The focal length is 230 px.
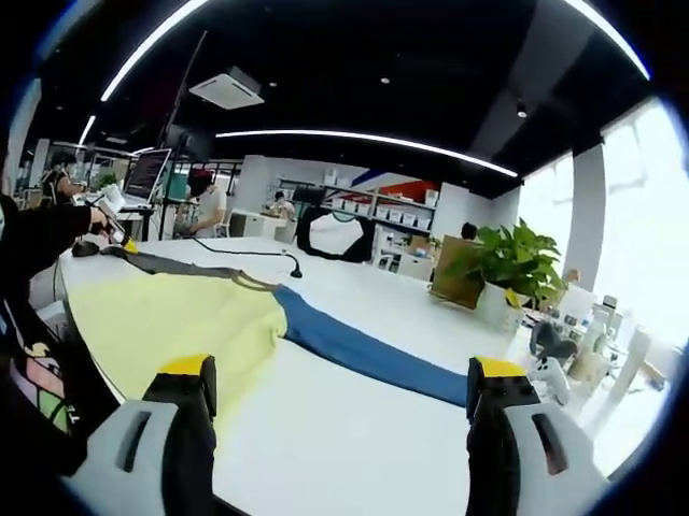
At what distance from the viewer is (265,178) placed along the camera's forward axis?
5874 millimetres

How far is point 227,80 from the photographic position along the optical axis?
78.12 inches

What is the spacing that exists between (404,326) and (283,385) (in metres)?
0.336

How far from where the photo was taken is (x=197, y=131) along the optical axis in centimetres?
171.0

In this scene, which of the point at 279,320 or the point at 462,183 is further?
the point at 462,183

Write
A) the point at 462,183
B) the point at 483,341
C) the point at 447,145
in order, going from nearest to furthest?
the point at 483,341 → the point at 447,145 → the point at 462,183

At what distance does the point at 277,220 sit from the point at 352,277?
3.424 metres

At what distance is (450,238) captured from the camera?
85.3cm

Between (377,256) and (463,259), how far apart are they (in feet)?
6.751

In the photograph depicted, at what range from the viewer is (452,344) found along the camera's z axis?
16.88 inches

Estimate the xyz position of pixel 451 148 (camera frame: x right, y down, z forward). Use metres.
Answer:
(1.976, -1.966, 3.440)

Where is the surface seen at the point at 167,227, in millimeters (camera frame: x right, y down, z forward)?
(-1834, -311, 1843)

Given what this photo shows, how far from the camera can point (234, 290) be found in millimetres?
445

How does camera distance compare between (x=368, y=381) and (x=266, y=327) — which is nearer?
(x=368, y=381)

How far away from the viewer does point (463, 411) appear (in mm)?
219

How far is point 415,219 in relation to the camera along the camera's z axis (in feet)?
16.421

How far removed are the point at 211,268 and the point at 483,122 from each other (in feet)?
11.038

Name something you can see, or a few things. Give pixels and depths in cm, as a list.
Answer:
- yellow panel (178, 323): 26.4 cm
- blue sleeve (366, 355): 33.4 cm
- potted plant (506, 269): 54.9 cm
